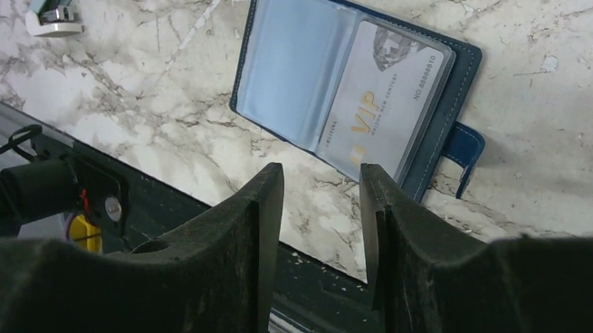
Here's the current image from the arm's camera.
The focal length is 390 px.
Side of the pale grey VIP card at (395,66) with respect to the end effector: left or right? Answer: right
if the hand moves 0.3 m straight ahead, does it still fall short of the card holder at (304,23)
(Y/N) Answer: N
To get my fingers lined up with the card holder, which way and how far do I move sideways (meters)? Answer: left: 0.014 m
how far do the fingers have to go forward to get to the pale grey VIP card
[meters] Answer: around 0.083 m
